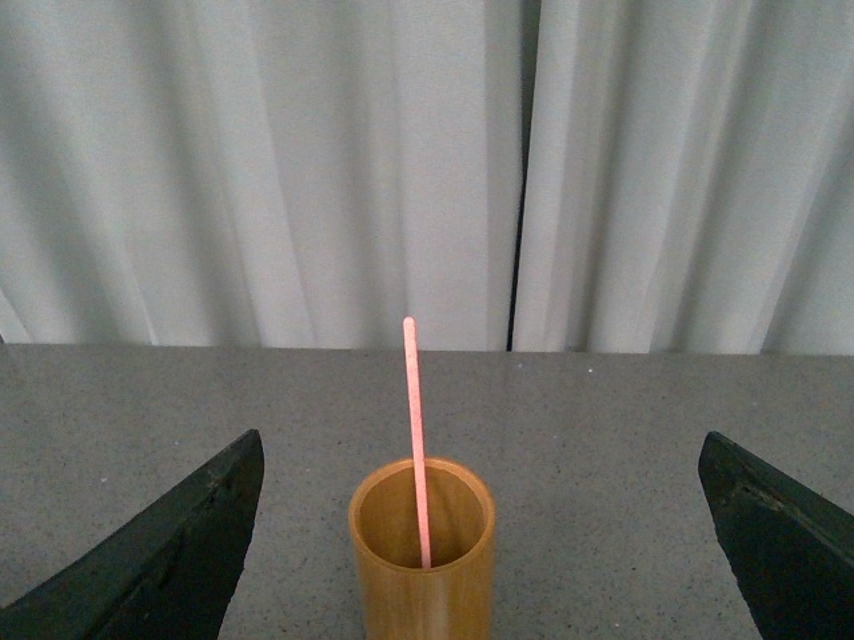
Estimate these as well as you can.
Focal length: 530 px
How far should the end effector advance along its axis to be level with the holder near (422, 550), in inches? approx. 5.3 inches
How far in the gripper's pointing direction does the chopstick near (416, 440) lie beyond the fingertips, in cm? approx. 15.8 centimeters
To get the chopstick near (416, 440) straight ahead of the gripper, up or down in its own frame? down
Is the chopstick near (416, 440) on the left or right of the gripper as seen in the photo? left
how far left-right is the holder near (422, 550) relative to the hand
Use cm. left by 1.2 centimeters
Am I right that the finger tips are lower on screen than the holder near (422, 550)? no
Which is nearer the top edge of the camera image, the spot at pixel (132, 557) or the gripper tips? the gripper tips
